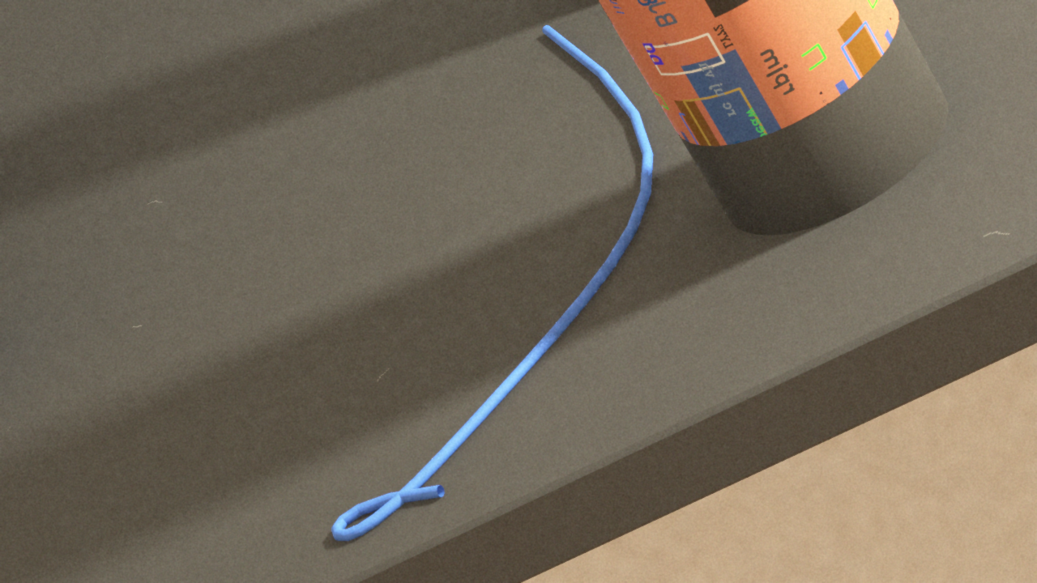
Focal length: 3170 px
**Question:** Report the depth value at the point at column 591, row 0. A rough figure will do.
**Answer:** Around 53 inches.

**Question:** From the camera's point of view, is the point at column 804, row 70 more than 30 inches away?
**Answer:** Yep.

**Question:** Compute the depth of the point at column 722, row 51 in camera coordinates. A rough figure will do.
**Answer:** About 42 inches from the camera.

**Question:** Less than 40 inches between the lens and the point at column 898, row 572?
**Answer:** Nope.

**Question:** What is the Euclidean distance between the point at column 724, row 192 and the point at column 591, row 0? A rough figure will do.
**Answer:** Roughly 11 inches.

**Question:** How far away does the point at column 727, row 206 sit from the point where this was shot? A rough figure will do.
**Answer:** The point at column 727, row 206 sits about 44 inches away.

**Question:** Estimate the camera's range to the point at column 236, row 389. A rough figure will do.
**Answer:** About 48 inches from the camera.

